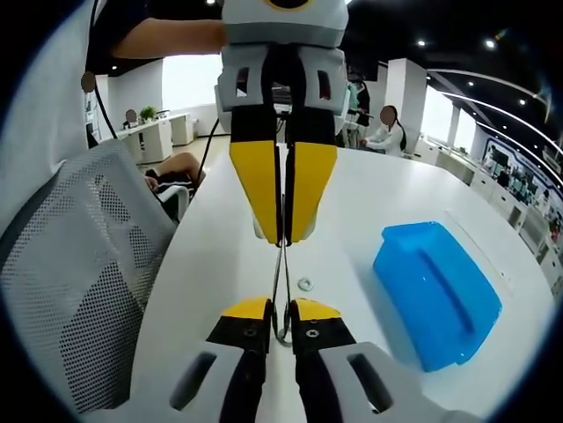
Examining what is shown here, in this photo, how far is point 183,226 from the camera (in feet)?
0.80

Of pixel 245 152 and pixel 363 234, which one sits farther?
pixel 363 234

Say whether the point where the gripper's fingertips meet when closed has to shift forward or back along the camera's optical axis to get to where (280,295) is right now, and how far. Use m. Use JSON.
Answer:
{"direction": "forward", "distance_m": 0.044}

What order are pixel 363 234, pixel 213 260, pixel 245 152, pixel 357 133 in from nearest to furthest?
1. pixel 245 152
2. pixel 213 260
3. pixel 363 234
4. pixel 357 133

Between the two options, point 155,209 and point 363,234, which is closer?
point 155,209

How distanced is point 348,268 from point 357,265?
0.01m

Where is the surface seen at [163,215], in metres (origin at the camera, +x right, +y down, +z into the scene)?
(-0.168, -0.001, 0.224)

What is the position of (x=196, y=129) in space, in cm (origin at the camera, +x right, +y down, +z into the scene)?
(-212.4, -211.6, 389.8)

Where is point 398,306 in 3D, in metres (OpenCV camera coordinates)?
(0.121, 0.094, 0.149)

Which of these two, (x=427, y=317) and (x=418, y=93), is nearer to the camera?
(x=427, y=317)

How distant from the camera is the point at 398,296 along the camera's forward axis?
0.15m

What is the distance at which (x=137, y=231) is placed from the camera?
184 millimetres

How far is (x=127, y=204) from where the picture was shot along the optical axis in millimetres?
171

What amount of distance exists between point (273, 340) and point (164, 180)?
85.6 cm

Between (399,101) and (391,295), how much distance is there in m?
4.44

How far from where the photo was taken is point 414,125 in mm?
3088

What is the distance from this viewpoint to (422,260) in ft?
0.68

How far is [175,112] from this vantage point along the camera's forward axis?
11.643 ft

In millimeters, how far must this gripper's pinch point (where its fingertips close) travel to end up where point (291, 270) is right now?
71

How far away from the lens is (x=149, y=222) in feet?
0.66

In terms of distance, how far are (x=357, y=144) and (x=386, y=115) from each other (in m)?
0.55

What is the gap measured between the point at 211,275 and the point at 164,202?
1.841 feet

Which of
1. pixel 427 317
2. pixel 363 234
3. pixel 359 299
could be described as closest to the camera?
pixel 427 317

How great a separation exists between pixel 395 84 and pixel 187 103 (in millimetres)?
4891

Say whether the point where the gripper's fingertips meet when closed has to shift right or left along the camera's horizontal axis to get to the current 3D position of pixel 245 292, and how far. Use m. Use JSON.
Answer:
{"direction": "left", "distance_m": 0.040}

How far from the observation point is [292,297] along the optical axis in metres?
0.17

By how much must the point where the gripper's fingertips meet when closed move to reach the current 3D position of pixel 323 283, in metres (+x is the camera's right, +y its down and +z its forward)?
(0.039, 0.009, 0.058)
